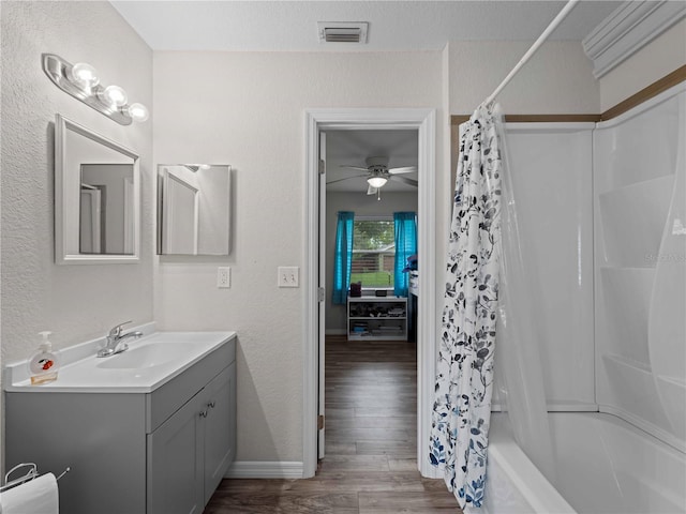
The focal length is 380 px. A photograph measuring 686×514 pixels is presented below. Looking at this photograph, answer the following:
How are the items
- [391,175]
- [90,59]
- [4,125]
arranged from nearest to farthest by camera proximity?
1. [4,125]
2. [90,59]
3. [391,175]

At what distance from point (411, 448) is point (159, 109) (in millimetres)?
2622

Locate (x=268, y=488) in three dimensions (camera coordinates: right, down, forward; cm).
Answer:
(-41, 128, 211)

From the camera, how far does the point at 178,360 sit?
1.62 m

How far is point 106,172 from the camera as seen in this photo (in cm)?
180

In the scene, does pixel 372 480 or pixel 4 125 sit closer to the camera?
pixel 4 125

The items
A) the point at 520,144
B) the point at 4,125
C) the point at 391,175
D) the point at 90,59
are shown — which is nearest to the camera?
the point at 4,125

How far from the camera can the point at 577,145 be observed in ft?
6.52

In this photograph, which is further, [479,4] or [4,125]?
[479,4]

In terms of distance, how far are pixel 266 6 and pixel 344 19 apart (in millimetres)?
392

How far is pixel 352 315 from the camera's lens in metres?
6.09

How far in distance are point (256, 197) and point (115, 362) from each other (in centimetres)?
110

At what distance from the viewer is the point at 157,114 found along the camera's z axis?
2.24 metres

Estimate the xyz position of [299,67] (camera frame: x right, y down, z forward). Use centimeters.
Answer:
(-25, -110, 223)

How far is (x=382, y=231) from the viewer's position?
6473mm

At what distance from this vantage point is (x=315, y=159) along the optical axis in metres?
2.24

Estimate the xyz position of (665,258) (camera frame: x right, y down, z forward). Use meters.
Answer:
(1.21, 0.01, 1.44)

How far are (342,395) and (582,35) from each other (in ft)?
10.2

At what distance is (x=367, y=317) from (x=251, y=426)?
3923 millimetres

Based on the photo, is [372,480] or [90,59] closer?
[90,59]

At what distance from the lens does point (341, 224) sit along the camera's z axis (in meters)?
6.32

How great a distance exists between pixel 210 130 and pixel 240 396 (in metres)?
1.56

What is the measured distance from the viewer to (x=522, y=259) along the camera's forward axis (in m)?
1.63
